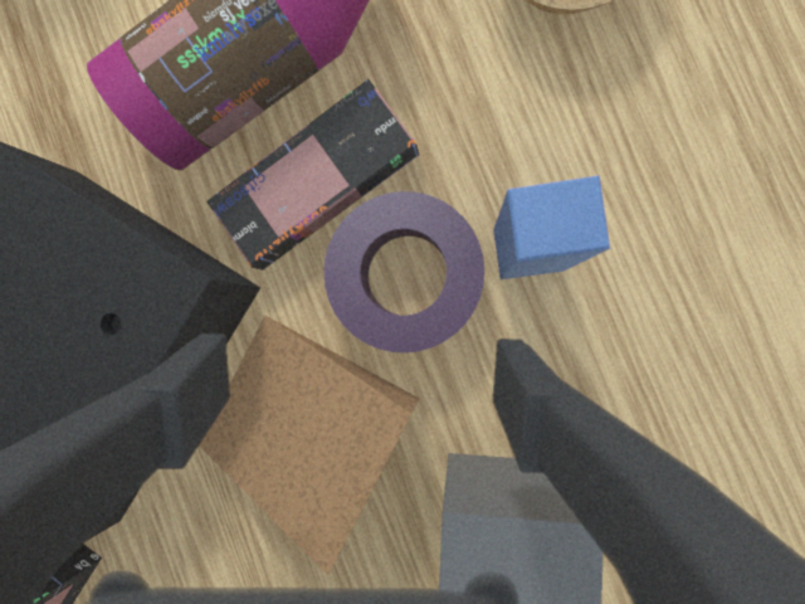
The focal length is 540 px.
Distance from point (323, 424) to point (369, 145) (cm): 10.6
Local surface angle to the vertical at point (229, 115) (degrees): 10
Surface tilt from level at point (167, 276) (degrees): 0
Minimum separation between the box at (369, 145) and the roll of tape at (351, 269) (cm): 0.7
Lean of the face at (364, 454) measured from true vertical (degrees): 64
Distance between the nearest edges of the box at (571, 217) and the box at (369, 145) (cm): 4.2
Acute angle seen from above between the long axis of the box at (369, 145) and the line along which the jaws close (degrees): 36
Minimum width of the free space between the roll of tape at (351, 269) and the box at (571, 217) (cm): 0.6
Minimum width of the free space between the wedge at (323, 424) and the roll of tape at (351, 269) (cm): 1.1
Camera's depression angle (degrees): 83
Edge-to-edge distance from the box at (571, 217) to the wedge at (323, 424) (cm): 5.7
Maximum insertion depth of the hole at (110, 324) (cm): 0.6
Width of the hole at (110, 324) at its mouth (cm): 0.8
